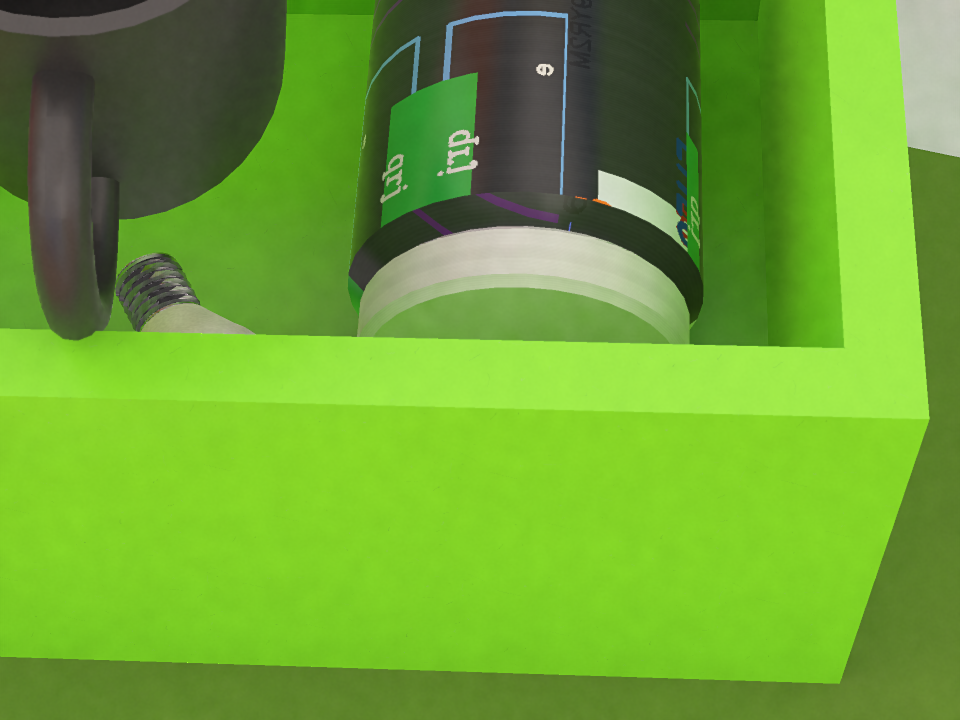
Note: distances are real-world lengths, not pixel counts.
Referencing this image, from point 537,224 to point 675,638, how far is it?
0.302 ft

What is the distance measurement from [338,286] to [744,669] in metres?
0.139

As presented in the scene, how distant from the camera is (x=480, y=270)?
1.298ft

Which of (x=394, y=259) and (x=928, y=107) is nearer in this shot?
(x=394, y=259)

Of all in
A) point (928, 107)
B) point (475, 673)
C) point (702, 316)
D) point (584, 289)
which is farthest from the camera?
point (928, 107)

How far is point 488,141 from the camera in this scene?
1.339ft

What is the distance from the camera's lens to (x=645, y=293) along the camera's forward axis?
0.403 meters

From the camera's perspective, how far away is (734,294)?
1.572ft

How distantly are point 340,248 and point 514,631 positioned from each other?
12.2cm

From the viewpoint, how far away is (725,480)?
1.147 feet

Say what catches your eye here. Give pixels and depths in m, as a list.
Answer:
- mug (148, 129): 0.349 m

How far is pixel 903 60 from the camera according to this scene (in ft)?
1.706

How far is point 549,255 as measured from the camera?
396mm

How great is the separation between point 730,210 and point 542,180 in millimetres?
103

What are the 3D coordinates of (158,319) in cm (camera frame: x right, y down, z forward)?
(-7.4, -0.9, 44.9)

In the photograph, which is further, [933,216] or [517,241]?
[933,216]

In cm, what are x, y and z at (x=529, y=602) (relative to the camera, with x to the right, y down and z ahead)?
(1.0, 5.0, 40.0)

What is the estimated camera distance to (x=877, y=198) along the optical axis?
35.0 cm
